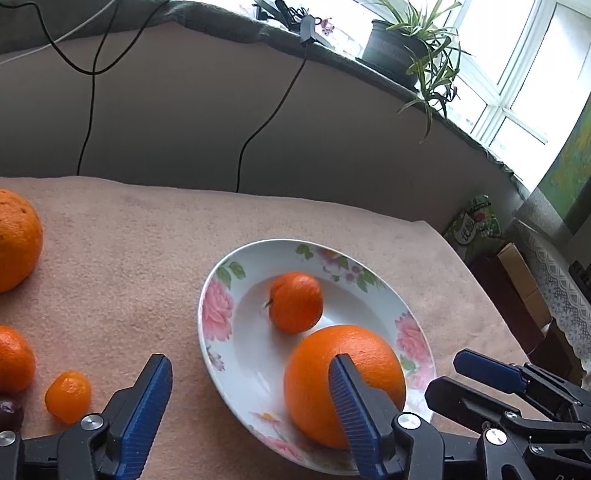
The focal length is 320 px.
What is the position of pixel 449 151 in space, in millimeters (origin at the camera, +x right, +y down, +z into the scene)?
(359, -211, 652)

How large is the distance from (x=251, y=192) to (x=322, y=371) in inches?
15.93

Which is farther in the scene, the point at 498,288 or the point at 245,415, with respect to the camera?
the point at 498,288

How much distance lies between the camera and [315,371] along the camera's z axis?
0.14m

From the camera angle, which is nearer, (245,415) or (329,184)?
(245,415)

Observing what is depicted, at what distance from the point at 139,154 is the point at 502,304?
919 millimetres

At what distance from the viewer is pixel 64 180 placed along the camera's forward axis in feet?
0.78

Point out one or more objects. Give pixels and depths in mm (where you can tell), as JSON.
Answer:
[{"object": "small mandarin", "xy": [296, 302], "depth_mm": 195}, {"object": "floral plate", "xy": [215, 307], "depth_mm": 176}, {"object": "big orange", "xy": [323, 373]}, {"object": "pink cloth", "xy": [154, 255], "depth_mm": 220}]

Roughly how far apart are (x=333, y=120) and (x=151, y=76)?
0.933ft

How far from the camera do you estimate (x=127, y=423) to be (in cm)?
6.3

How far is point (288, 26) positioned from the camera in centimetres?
46.8

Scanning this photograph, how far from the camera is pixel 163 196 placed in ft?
0.92

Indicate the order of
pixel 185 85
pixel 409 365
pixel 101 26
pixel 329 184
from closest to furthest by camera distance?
pixel 409 365, pixel 101 26, pixel 185 85, pixel 329 184

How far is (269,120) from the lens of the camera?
1.407ft

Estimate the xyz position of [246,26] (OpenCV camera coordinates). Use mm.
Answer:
(-51, -282, 342)

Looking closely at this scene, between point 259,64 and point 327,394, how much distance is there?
15.80 inches

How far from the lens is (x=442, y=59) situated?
467 millimetres

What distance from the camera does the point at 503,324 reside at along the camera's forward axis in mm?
392
